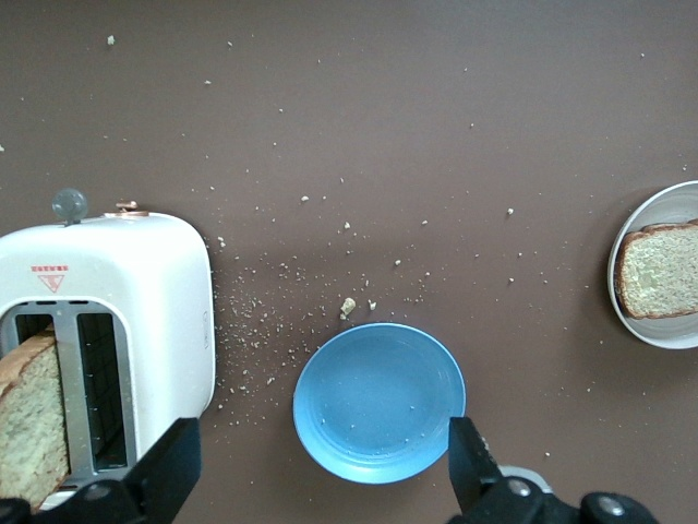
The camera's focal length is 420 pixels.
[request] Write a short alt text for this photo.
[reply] Robot gripper over a crumb-strewn kitchen setup
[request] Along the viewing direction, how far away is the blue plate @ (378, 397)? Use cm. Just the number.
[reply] 49.7
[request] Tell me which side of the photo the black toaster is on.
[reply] The toaster is on the left side, but it is white, not black.
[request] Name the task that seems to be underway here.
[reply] Toasting bread
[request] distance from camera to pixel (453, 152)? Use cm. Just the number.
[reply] 46.0
